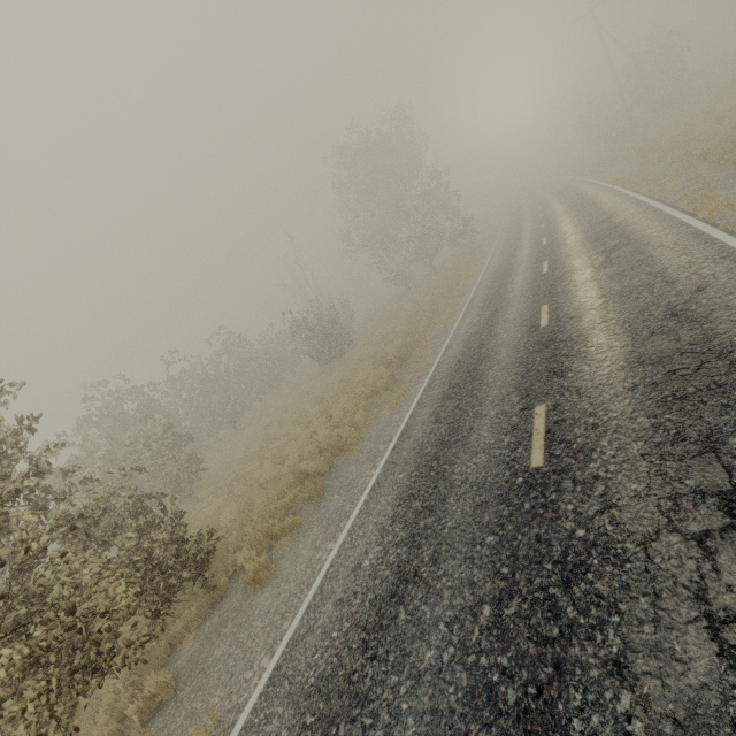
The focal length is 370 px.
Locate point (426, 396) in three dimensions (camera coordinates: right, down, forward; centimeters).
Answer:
(159, 77, 1005)

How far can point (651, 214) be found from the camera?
11609 mm

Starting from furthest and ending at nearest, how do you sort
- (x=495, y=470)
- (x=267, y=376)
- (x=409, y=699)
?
(x=267, y=376)
(x=495, y=470)
(x=409, y=699)

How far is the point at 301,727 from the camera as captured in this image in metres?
3.93

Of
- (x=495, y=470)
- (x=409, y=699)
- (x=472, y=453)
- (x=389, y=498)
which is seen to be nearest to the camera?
(x=409, y=699)

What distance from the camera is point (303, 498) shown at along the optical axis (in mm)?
9617

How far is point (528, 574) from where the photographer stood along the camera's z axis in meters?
3.78

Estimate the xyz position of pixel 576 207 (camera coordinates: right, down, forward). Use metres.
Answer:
(11.41, -8.77, 20.11)

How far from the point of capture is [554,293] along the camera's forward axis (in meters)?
10.4

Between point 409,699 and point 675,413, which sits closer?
point 409,699

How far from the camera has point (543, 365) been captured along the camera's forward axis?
7.32 m

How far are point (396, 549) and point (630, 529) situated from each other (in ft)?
9.92

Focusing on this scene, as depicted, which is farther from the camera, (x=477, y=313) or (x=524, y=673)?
(x=477, y=313)

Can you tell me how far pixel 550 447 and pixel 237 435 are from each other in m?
22.6

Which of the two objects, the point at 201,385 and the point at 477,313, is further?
the point at 201,385

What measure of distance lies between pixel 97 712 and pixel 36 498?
420cm

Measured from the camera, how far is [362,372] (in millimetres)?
16578

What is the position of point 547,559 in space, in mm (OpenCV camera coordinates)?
(1854, 1973, 3791)

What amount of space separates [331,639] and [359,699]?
102cm

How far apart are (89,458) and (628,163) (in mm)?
34534

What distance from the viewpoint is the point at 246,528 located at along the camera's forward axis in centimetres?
849
